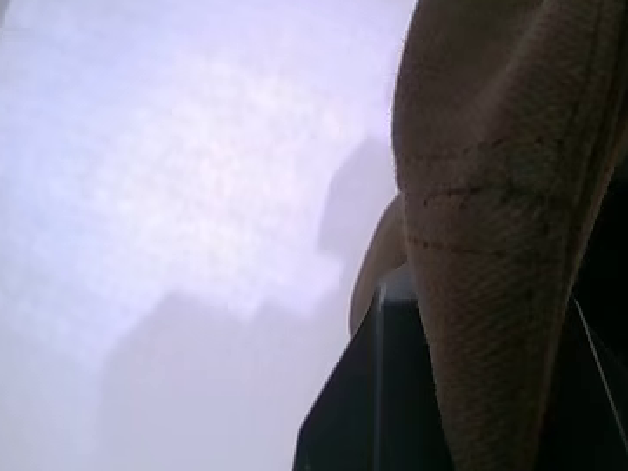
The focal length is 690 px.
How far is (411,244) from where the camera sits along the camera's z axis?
0.067 m

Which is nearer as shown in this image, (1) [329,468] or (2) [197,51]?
(1) [329,468]

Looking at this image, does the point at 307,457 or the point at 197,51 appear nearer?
the point at 307,457

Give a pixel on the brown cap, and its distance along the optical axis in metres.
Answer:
(534, 152), 0.058 metres

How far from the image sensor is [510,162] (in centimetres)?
5.9

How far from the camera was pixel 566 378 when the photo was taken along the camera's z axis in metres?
0.063

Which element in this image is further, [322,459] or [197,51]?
[197,51]

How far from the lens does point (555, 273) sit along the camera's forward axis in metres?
0.058

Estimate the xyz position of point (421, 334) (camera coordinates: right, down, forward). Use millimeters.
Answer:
(11, 10, 68)

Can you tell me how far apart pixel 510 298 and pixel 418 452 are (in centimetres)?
1.5

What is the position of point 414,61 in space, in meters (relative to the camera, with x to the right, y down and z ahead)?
(0.014, -0.024, 0.092)

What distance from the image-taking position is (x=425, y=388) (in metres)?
0.063

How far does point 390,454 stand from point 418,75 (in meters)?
0.050

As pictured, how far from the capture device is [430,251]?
0.063 metres

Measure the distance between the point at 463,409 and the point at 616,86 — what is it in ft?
0.107

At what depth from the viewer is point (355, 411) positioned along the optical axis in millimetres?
62

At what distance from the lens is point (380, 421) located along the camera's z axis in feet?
0.199
